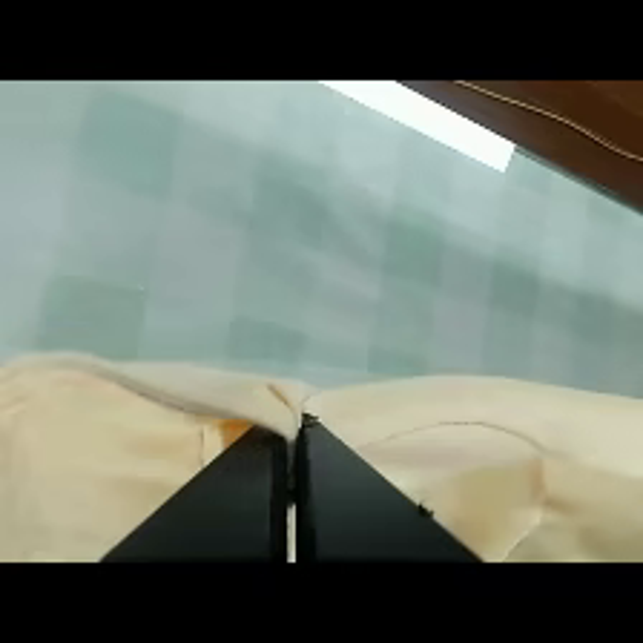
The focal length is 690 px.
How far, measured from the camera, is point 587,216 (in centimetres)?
42.5

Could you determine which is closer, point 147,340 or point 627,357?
point 147,340

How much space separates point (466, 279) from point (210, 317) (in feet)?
0.485

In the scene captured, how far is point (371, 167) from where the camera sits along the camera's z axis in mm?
339

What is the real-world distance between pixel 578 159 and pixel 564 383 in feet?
0.452

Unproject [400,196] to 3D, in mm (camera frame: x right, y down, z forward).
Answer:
(51, -69, 348)

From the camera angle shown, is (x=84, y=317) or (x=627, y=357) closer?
(x=84, y=317)

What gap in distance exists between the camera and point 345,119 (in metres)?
0.332

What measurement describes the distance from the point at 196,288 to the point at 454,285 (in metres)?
0.145

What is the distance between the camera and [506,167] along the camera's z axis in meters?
0.389

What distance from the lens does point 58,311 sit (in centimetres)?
25.9

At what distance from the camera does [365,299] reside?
327mm

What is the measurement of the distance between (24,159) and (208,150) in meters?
0.075

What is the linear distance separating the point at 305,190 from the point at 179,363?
10.1 centimetres

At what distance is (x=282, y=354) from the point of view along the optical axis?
305mm

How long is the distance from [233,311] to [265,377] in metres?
0.034

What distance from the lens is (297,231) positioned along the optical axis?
1.031 ft

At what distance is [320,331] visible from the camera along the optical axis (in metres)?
0.314

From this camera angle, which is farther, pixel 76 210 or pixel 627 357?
pixel 627 357

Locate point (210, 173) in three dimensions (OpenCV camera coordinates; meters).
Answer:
(-0.038, -0.068, 0.294)

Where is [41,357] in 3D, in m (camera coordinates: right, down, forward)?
(-0.095, 0.009, 0.253)
